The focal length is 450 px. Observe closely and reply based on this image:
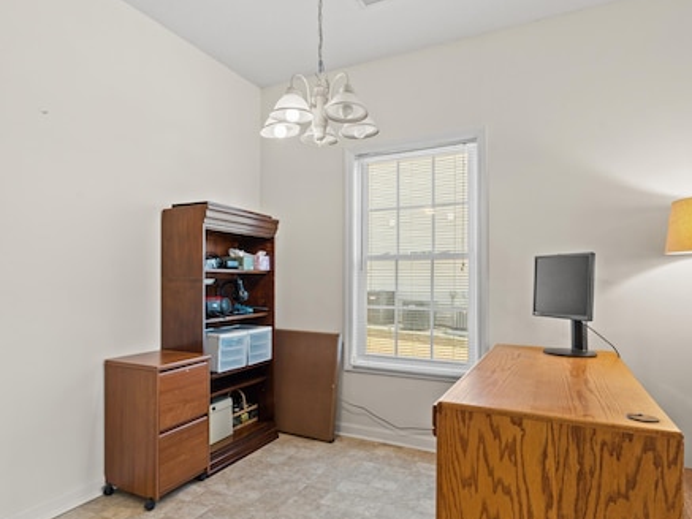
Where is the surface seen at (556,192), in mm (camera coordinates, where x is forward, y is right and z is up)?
(3060, 1358, 432)

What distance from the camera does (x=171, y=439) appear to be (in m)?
2.44

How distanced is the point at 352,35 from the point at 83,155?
1.96 meters

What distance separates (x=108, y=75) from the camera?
2680 millimetres

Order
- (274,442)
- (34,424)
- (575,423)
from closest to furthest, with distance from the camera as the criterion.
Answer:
(575,423) → (34,424) → (274,442)

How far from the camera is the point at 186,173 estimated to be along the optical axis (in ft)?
10.7

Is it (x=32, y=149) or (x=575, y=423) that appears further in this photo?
(x=32, y=149)

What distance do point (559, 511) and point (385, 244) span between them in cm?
257

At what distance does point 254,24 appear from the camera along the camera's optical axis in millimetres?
3070

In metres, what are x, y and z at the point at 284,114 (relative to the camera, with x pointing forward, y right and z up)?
(1.99, -0.28, 0.63)

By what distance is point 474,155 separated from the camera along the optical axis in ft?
11.0

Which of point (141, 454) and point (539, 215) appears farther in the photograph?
point (539, 215)

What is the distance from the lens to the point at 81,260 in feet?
8.14

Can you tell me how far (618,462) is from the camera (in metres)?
1.17

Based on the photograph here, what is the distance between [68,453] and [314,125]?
2.18m

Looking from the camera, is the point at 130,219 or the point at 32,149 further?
the point at 130,219

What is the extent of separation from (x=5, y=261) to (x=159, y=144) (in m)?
1.27

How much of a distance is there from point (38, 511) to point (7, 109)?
2.04m

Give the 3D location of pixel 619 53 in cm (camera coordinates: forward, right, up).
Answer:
(295, 167, 127)

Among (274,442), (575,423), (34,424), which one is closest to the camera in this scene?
(575,423)

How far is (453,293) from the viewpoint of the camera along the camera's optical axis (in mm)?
3420

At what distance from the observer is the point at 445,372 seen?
10.9 feet

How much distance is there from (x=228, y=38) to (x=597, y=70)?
246 centimetres
